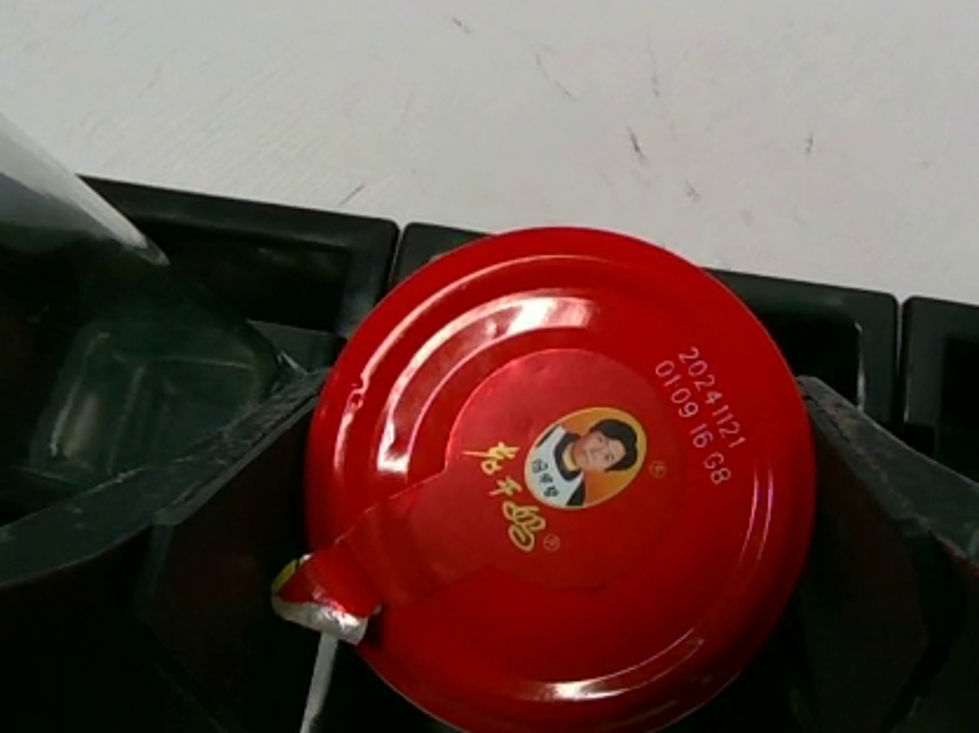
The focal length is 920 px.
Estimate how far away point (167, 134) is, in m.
0.317
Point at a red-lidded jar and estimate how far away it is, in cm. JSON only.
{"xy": [563, 471], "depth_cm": 11.1}
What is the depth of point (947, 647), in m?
0.077
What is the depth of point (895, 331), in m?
0.213
